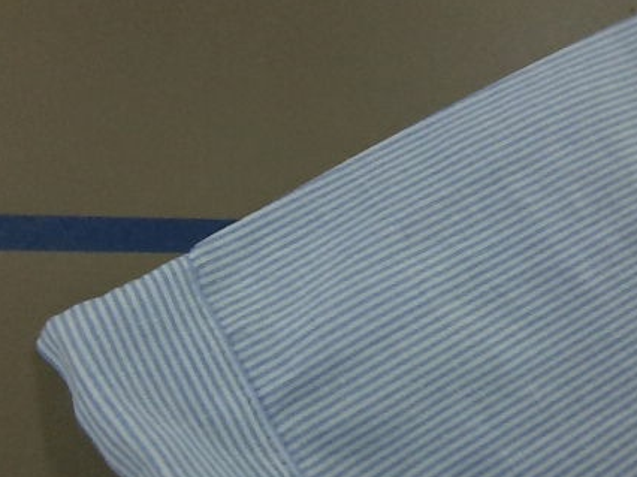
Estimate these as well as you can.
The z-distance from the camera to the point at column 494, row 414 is 17.2 cm.
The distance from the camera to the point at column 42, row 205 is 18.6 cm.
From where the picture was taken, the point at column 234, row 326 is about 17.4 cm away.
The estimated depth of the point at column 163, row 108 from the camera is 20.1 cm.
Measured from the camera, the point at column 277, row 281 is 18.1 cm away.
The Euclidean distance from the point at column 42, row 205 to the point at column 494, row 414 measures 12.9 cm.
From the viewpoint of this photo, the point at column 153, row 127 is 19.8 cm away.
